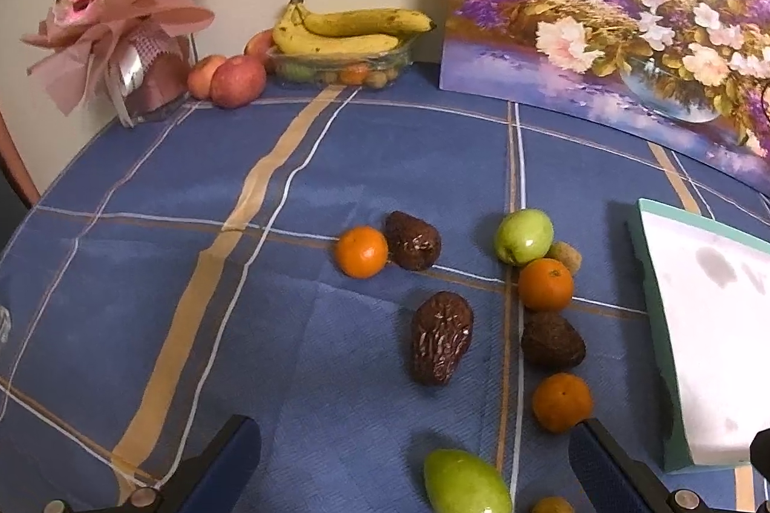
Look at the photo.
Q1. In the image, is the dark avocado up or down from the green apple?
A1. down

Q2. right or left: where does the dark avocado have to go to get to the dark brown fruit at pixel (413,241)?
A2. left

Q3. Where is the small walnut-like fruit at pixel (567,256) relative to the small orange at pixel (362,251) in the image, left or right?
A3. right

Q4. Moving the small orange at pixel (362,251) so it sits at the green mango: farther from the camera, or closer to the camera?
A4. closer

Q5. Must the green apple go left or right to be in the horizontal centre of the picture?
A5. left

Q6. In the image, to move the long wrinkled brown fruit at pixel (440,345) to the small orange at pixel (362,251), is the direction down or up?
A6. up

